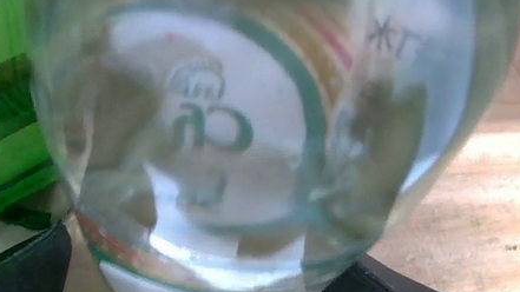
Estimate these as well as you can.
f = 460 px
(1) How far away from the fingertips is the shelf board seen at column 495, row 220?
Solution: 0.117m
